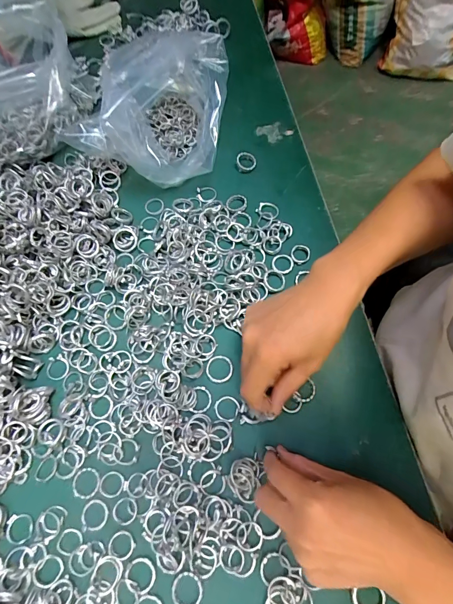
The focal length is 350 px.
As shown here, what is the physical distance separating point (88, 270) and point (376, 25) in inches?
73.94

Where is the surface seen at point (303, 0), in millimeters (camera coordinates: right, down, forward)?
(302, -1185, 1389)

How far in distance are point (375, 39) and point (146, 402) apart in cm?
195.0

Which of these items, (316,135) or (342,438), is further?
(316,135)

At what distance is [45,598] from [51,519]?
0.051 meters

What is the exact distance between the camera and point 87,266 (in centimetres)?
37.0

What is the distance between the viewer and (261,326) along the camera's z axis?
0.268m

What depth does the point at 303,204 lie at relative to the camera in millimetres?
396

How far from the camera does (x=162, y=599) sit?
26.8 cm

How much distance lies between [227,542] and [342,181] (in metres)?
1.312

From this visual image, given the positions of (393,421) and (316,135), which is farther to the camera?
(316,135)

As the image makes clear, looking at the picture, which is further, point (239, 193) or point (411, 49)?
point (411, 49)

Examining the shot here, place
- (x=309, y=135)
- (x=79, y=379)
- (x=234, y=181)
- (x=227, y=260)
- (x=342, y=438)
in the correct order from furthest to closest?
(x=309, y=135) → (x=234, y=181) → (x=227, y=260) → (x=79, y=379) → (x=342, y=438)

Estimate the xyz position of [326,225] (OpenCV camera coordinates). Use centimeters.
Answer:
(10.9, -8.3, 38.6)

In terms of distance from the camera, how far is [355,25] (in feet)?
5.166

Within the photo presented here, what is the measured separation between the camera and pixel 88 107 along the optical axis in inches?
18.33

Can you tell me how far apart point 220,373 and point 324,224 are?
0.198 m

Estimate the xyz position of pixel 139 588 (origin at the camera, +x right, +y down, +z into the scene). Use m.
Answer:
(-0.066, 0.220, 0.271)

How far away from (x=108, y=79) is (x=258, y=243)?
218mm

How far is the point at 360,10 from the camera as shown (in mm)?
1529

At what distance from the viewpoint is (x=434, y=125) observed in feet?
4.625

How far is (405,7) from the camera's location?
4.867ft

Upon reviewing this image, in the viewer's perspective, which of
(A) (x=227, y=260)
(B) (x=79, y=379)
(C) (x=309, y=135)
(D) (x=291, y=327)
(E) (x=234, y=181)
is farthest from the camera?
(C) (x=309, y=135)
